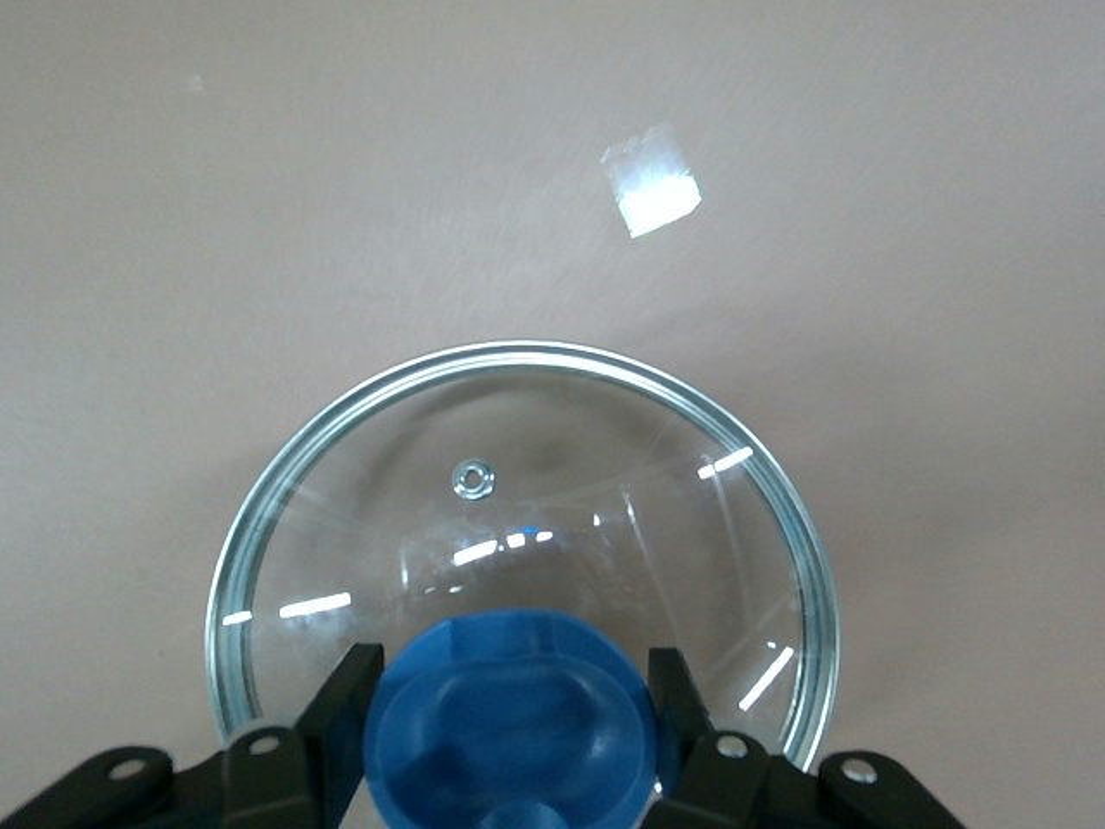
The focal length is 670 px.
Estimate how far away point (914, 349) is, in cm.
24.2
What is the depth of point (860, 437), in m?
0.245
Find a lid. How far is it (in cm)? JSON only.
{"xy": [549, 475], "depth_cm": 23.4}
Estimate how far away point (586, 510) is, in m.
0.235
